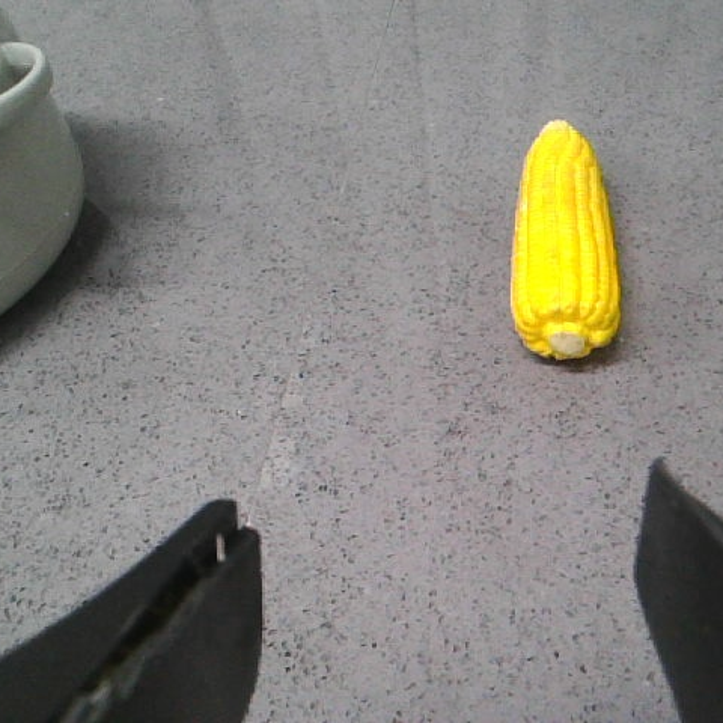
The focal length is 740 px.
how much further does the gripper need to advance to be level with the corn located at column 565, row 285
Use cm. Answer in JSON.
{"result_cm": 22.9}

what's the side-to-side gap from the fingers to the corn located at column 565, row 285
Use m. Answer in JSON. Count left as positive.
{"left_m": -0.057}

